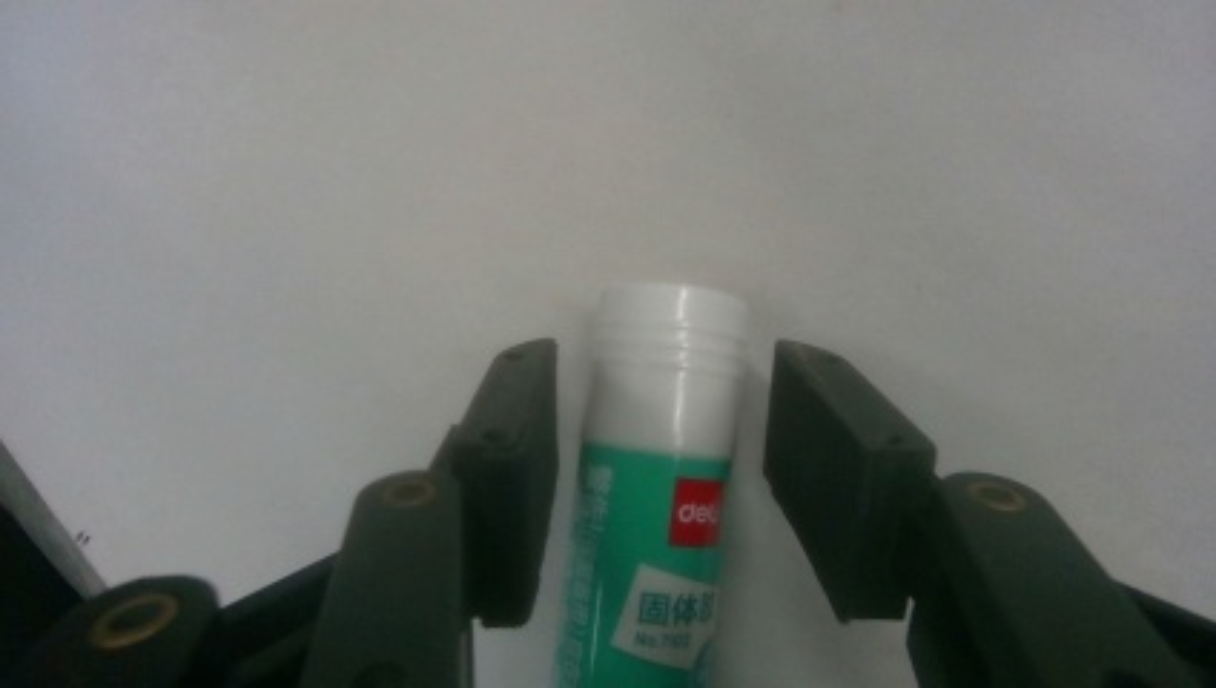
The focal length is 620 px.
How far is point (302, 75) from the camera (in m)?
0.134
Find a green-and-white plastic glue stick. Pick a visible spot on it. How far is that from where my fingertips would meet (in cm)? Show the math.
Where the fingertips would meet: pixel (655, 392), depth ≈ 11.2 cm
Green-and-white plastic glue stick: pixel (661, 528), depth ≈ 9.0 cm
Ahead = object depth - fingertip depth = 9.0 - 11.2 = -2.2 cm
Right of the fingertips ≈ -0.1 cm
Down from the fingertips ≈ 1.8 cm
Distance = √(ahead² + right² + down²) = √((-2.2)² + (-0.1)² + 1.8²) = 2.8 cm
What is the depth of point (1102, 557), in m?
0.107
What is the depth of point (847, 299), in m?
0.117
